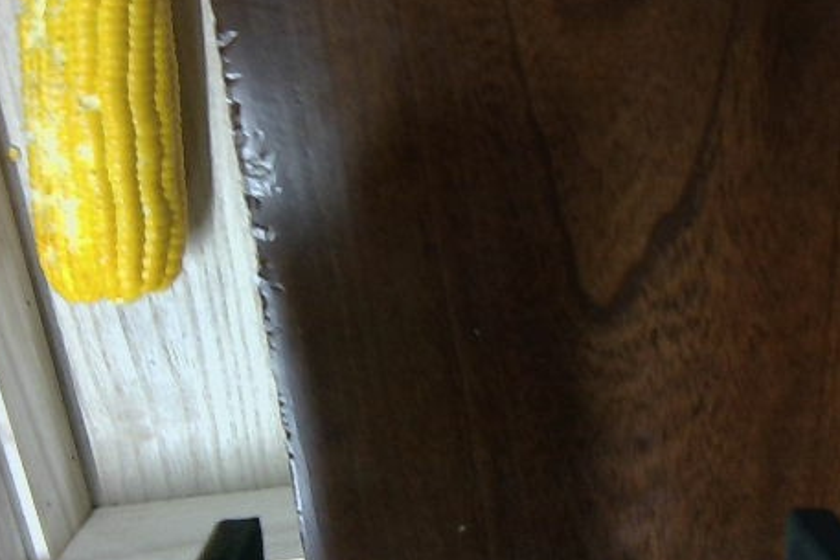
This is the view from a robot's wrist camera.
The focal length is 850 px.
**Along the gripper's pointing direction, would the corn lie beyond a 9.2 cm advance?**
yes

**How far should the fingers shift up or down, in the wrist frame, to be in line with the corn in cm?**
up 8.3

**Exercise: find the lateral displacement from the fingertips to the corn. Report lengths in cm.**
left 12.7

